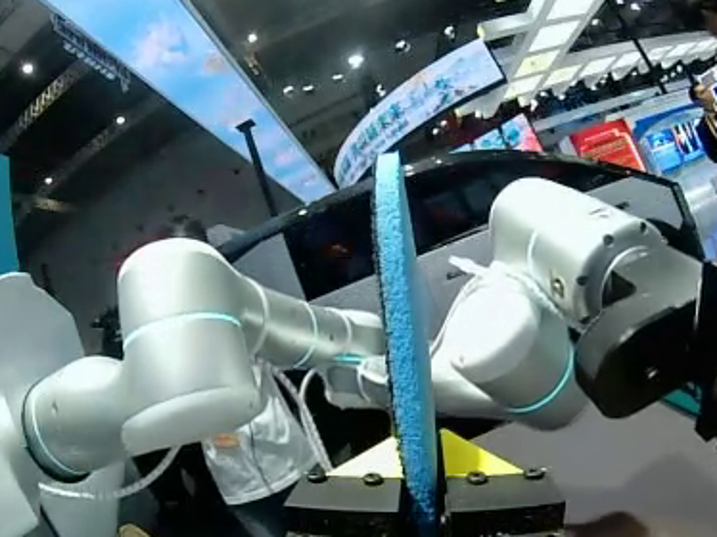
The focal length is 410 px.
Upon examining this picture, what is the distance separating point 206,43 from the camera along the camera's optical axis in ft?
15.431

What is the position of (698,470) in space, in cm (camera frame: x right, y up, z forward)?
(47.4, -29.2, 37.3)

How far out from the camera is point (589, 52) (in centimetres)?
584.7

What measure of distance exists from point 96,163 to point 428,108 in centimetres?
551.7

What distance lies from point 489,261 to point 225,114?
5.101 metres

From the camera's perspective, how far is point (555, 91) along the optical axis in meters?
6.273

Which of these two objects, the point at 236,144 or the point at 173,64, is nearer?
the point at 173,64

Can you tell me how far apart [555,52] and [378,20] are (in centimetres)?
325.2

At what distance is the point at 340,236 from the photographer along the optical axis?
2798mm

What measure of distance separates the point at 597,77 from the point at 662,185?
522.9 centimetres

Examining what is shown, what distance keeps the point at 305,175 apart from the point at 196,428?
21.396 ft

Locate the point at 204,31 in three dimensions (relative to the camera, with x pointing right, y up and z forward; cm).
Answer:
(-219.2, 314.7, 453.8)

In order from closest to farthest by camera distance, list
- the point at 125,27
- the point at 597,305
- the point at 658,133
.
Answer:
the point at 597,305 < the point at 125,27 < the point at 658,133

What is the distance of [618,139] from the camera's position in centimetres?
547.3

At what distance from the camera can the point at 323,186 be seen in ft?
22.166

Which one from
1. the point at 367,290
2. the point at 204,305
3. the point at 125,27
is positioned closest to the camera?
the point at 204,305

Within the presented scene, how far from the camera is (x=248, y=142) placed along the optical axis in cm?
620.7

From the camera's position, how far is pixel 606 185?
8.091 feet

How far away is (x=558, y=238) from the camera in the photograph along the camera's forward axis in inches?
11.20

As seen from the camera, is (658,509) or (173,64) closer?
(658,509)

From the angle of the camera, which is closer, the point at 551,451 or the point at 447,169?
the point at 551,451

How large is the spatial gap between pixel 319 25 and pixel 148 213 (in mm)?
3868

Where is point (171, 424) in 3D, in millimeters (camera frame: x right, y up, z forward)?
(-167, -131, 309)
